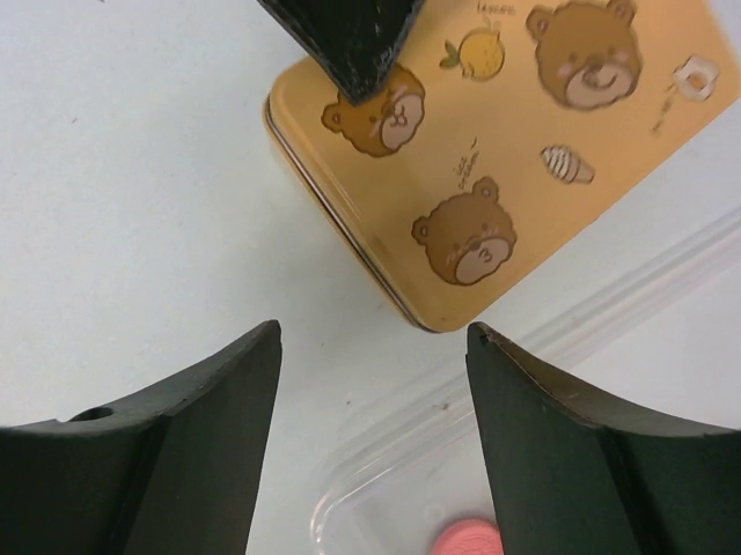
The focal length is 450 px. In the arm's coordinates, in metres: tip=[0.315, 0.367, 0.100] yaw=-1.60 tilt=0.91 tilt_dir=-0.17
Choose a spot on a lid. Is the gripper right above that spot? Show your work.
Lid: pixel (518, 118)
Spot straight below the gripper: (345, 314)
Error right in the picture ≈ 0.066 m
Error up in the picture ≈ 0.084 m
Picture right, in the arm's axes = (cos(yaw), sin(yaw)) = (cos(-1.60), sin(-1.60)) = (-0.029, -1.000)
Picture up, in the arm's axes = (-sin(yaw), cos(yaw)) = (1.000, -0.029)
Move = error right × picture right + error up × picture up = 0.066 × (-0.029, -1.000) + 0.084 × (1.000, -0.029) = (0.082, -0.068) m
Goal = tip + move = (0.315, 0.367) + (0.082, -0.068) = (0.397, 0.299) m
Distance to move = √(0.082² + (-0.068)²) = 0.107 m
Lined up (within 0.02 m)? 0.107 ≥ 0.02, so no
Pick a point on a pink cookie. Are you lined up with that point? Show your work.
Pink cookie: pixel (469, 537)
Spot straight below the gripper: (345, 314)
Error right in the picture ≈ 0.066 m
Error up in the picture ≈ -0.121 m
Picture right, in the arm's axes = (cos(yaw), sin(yaw)) = (cos(-1.60), sin(-1.60)) = (-0.029, -1.000)
Picture up, in the arm's axes = (-sin(yaw), cos(yaw)) = (1.000, -0.029)
Move = error right × picture right + error up × picture up = 0.066 × (-0.029, -1.000) + (-0.121) × (1.000, -0.029) = (-0.123, -0.062) m
Goal = tip + move = (0.315, 0.367) + (-0.123, -0.062) = (0.192, 0.305) m
Distance to move = √((-0.123)² + (-0.062)²) = 0.138 m
Lined up (within 0.02 m)? 0.138 ≥ 0.02, so no
